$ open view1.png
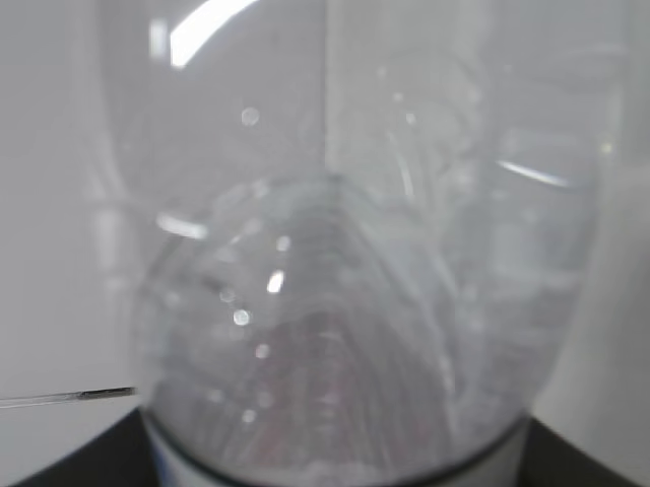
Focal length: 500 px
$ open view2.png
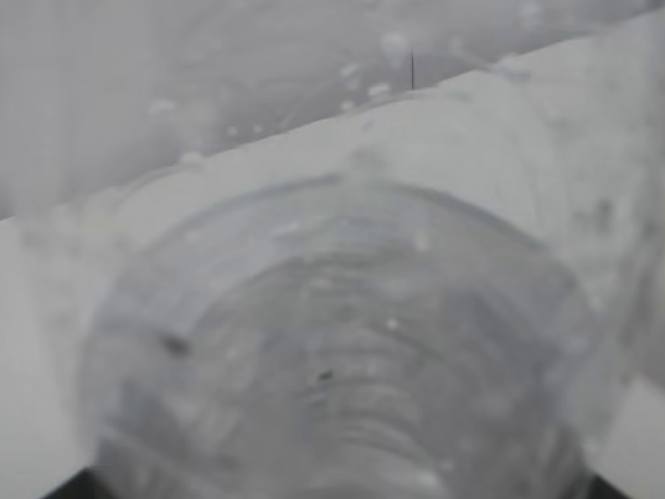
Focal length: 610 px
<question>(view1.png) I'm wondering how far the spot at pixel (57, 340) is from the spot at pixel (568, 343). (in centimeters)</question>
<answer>31.6</answer>
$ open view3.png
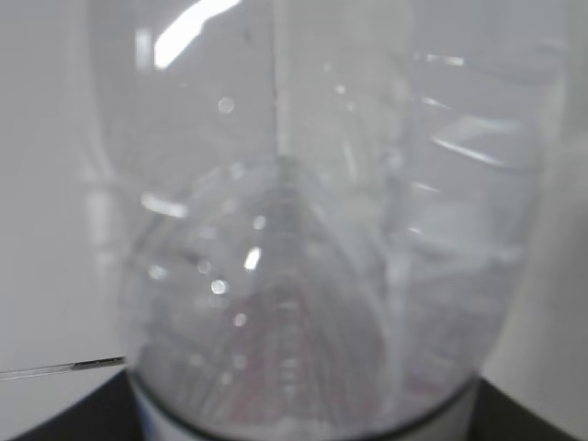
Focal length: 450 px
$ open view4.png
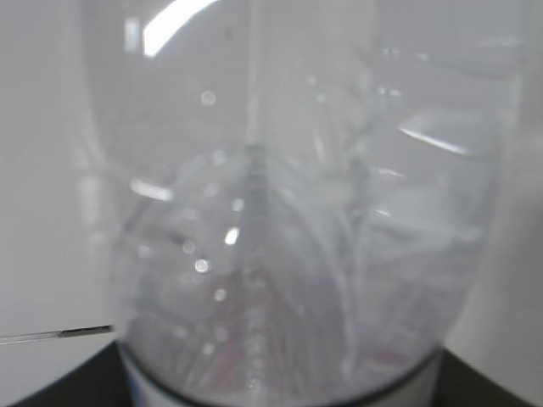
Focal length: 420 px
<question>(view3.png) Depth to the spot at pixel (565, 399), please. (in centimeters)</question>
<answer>19.0</answer>
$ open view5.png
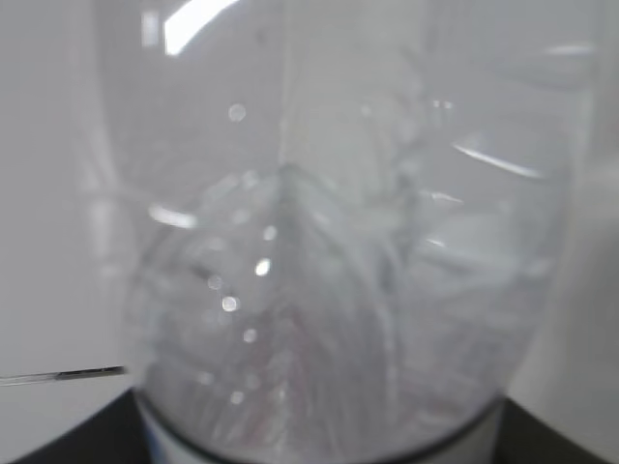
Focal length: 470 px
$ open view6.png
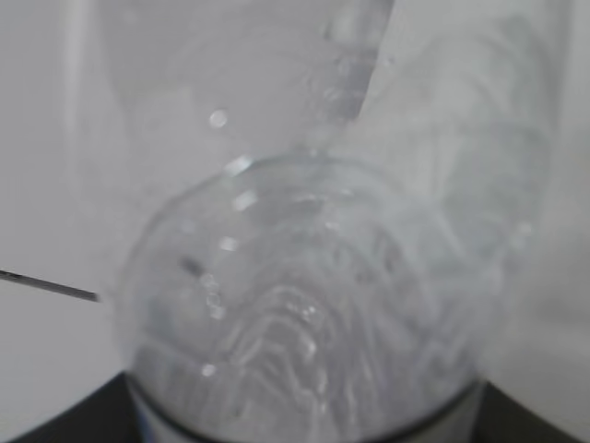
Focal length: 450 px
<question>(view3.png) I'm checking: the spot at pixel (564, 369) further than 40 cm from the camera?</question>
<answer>Nope</answer>
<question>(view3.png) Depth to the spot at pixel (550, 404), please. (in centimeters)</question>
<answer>19.9</answer>
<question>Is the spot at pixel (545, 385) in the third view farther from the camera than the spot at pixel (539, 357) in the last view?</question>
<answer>Yep</answer>
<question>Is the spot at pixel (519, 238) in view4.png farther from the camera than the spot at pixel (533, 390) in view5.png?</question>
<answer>Nope</answer>
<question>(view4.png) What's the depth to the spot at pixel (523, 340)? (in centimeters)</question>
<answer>18.5</answer>
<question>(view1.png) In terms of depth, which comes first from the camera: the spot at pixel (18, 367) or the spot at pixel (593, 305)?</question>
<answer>spot at pixel (593, 305)</answer>
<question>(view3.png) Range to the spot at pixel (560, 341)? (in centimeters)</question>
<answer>19.1</answer>
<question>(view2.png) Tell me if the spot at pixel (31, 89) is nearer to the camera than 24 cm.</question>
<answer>Nope</answer>
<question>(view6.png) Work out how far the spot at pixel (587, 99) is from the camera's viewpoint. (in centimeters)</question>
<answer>19.5</answer>
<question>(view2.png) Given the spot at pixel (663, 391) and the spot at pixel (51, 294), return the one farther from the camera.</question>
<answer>spot at pixel (51, 294)</answer>
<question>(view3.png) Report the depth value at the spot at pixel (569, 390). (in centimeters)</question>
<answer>18.8</answer>
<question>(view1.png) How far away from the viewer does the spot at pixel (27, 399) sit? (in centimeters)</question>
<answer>37.3</answer>
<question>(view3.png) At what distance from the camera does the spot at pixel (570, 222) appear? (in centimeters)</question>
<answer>18.4</answer>
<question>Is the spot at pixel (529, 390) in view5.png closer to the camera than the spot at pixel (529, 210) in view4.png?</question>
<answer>Nope</answer>
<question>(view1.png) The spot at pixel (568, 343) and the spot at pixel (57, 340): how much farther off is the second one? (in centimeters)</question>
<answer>12.5</answer>
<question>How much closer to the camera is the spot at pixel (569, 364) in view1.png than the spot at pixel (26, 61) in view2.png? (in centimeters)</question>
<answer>11.6</answer>
